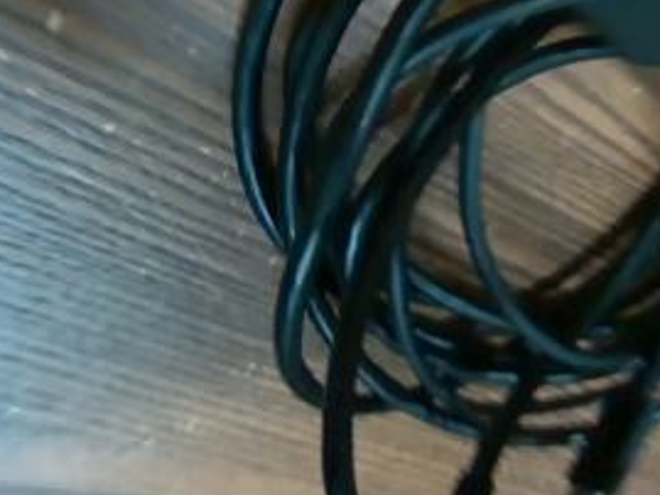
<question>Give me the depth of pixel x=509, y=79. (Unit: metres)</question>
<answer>0.144 metres</answer>
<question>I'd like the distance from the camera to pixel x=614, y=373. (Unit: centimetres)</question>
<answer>18.7 centimetres</answer>
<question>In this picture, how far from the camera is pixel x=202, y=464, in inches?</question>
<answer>7.3 inches</answer>
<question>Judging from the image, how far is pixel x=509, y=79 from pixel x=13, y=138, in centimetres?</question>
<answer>8.7 centimetres</answer>
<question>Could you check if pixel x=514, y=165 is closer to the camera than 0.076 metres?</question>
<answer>no</answer>
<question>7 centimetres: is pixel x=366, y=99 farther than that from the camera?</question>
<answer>yes</answer>
